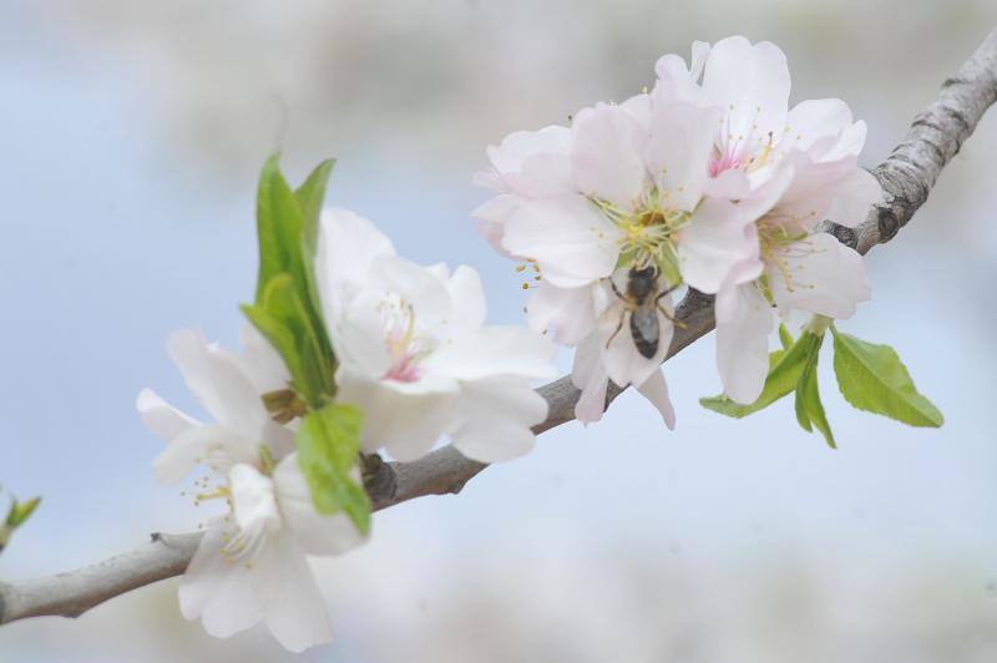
**Question:** How long is the white blossom at (252, 496) from one end to the other?
**Answer:** 4 centimetres.

